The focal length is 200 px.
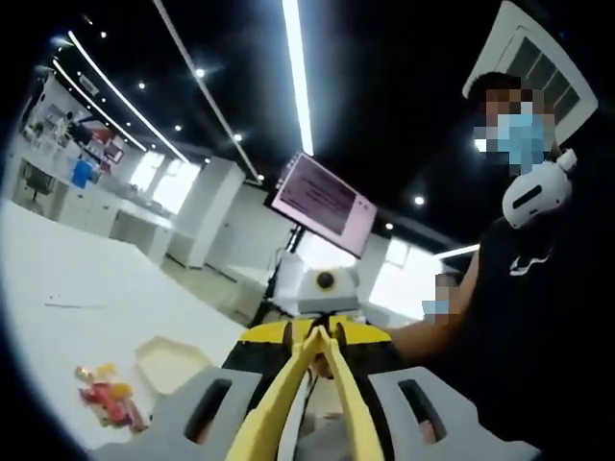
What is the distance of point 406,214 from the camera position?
3822mm

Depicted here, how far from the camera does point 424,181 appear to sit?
108.81 inches

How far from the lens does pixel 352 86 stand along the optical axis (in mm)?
1793

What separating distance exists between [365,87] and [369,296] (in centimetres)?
418.4

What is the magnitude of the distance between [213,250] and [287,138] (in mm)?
3293

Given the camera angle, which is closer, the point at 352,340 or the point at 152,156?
the point at 352,340

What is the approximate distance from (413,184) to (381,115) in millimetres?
1359

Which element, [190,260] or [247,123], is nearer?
[247,123]

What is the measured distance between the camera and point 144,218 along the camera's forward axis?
82.33 inches

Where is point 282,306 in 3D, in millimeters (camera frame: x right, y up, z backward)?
(-144, -323, -860)

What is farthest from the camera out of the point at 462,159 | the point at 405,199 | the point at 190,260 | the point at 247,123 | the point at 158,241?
the point at 190,260

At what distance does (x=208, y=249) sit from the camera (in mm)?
4250

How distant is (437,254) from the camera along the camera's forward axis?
4.425m

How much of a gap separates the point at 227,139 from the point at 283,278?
3.865 m

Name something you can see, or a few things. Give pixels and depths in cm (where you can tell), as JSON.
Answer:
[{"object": "pale shallow container", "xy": [171, 363], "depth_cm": 30.9}, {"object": "lit monitor", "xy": [322, 204], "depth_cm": 101.0}, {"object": "black shirt", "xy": [538, 326]}, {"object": "white table", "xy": [87, 288]}, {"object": "wrapped snacks", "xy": [104, 401]}]

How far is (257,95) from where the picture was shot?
91.04 inches

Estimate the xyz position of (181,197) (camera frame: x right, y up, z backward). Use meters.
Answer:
(-3.383, 0.944, -4.313)

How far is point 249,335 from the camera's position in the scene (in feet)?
0.284
